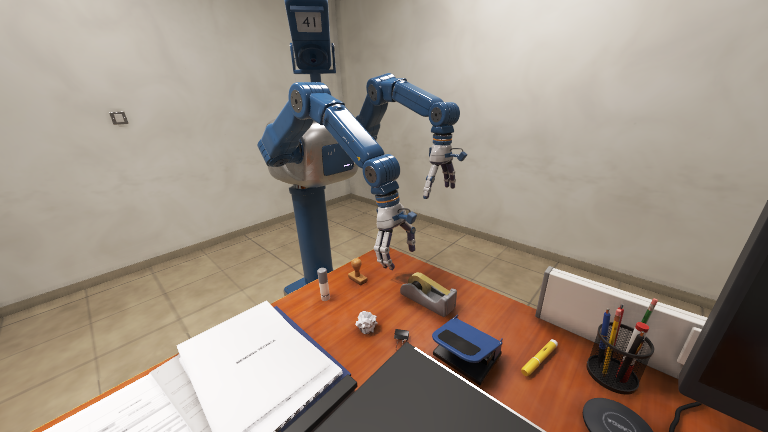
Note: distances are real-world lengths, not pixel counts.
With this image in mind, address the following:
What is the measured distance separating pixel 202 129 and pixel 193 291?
1.370 m

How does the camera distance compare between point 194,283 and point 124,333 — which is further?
point 194,283

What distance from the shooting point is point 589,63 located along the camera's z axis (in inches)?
71.36

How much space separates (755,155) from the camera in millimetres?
1476

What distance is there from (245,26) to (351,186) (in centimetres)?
200.0

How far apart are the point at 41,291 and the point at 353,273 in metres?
2.601

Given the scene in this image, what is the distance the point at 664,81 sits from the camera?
161.5 cm

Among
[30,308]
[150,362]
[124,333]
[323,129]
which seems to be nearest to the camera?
[323,129]

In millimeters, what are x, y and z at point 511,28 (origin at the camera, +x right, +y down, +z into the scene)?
(906, -1333, 2045)

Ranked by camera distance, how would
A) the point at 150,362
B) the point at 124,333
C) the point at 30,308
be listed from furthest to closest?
1. the point at 30,308
2. the point at 124,333
3. the point at 150,362

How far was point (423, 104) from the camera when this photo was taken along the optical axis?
2.892 feet

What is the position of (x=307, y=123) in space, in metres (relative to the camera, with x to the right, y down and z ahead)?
(-0.237, -0.286, 0.890)

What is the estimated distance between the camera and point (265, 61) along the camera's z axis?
2.732 meters

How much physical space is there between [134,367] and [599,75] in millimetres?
3159

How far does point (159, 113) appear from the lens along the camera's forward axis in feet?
7.413

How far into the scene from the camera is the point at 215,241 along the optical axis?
2.788m

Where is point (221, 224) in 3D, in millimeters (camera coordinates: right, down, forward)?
(-1581, 83, 2799)

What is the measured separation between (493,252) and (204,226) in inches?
104.01

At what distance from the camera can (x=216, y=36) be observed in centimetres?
240.7

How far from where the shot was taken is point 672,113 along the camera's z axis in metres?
1.631

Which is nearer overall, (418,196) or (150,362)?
(150,362)

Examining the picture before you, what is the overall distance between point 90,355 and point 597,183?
10.747 feet

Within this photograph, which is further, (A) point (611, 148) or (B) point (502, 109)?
(B) point (502, 109)
